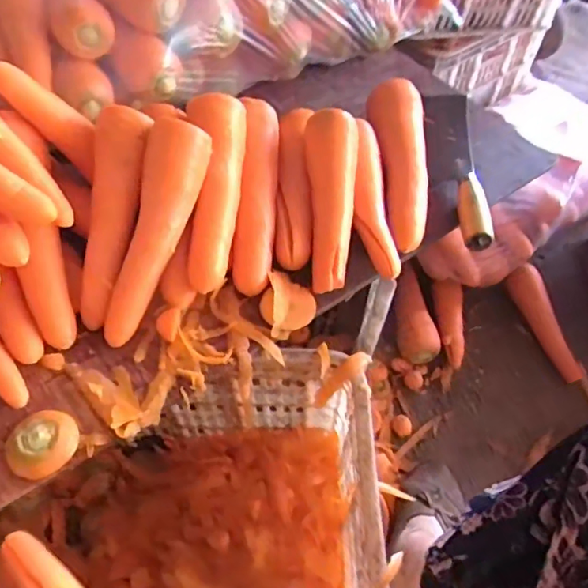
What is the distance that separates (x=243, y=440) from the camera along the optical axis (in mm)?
720

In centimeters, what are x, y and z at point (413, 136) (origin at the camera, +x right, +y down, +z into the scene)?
(13.5, -17.8, 62.5)

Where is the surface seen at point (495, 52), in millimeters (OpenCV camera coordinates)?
(375, -449, 1031)

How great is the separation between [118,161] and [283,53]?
26.1 cm

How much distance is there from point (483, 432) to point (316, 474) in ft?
1.035

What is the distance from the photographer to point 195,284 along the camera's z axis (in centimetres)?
51.3

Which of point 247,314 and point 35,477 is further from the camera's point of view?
point 247,314

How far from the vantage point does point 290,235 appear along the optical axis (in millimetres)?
550

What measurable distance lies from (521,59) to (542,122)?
0.535ft

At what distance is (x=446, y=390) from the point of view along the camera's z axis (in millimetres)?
877

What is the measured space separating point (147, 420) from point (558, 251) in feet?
2.901

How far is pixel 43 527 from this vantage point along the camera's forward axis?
0.720 meters

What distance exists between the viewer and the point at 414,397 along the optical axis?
2.822ft

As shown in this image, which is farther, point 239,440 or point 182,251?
point 239,440

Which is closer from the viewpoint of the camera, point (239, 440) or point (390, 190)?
point (390, 190)

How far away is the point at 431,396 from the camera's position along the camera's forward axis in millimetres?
867

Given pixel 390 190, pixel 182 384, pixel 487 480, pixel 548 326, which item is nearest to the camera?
pixel 182 384

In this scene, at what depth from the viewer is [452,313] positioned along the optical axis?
917 millimetres

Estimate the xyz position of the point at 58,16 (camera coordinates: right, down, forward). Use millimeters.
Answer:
(-225, -264, 528)

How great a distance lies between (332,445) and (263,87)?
0.477 m

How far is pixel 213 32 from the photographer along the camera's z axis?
22.63 inches

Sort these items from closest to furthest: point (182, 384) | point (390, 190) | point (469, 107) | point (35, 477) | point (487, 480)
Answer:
1. point (35, 477)
2. point (182, 384)
3. point (390, 190)
4. point (469, 107)
5. point (487, 480)

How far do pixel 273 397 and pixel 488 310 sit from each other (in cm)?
49.3
